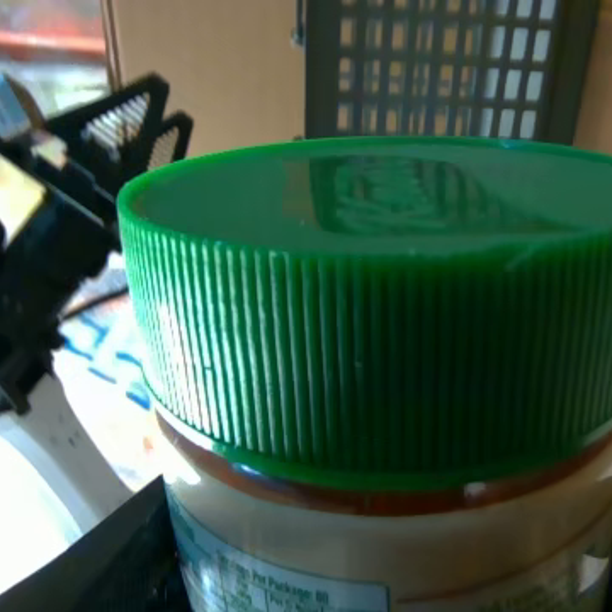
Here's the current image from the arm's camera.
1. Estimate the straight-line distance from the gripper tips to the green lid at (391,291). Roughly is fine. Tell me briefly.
The distance separating the green lid at (391,291) from the fingertips is 6 cm.
